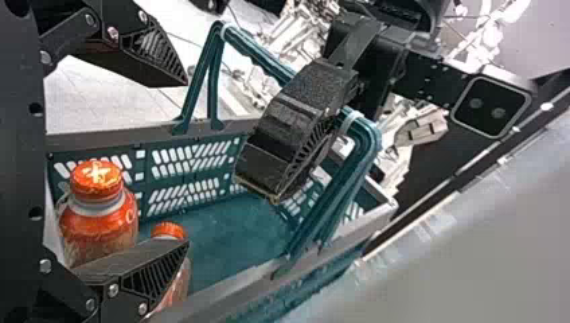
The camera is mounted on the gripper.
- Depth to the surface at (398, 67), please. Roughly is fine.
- 0.21 m
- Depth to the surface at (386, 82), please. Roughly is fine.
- 0.21 m
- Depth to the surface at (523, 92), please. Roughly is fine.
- 0.22 m
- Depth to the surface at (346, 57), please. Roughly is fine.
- 0.17 m
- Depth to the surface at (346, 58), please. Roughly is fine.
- 0.17 m
